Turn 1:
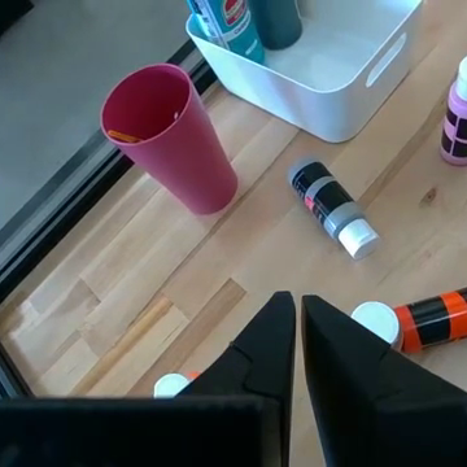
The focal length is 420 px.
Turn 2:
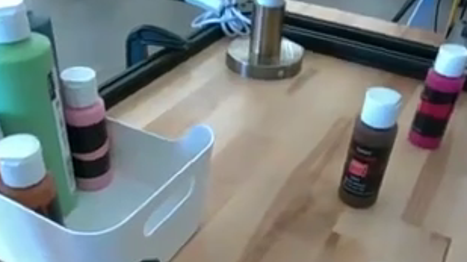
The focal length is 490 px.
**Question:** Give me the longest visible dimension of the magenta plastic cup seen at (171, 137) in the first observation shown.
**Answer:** 139 mm.

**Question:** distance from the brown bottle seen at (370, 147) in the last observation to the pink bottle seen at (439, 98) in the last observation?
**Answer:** 134 mm.

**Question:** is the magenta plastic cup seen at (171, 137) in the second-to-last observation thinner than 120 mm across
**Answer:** Yes.

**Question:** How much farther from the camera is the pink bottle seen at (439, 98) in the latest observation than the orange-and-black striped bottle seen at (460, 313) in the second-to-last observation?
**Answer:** 178 mm.

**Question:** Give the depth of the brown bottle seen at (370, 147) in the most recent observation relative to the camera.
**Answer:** 379 mm.

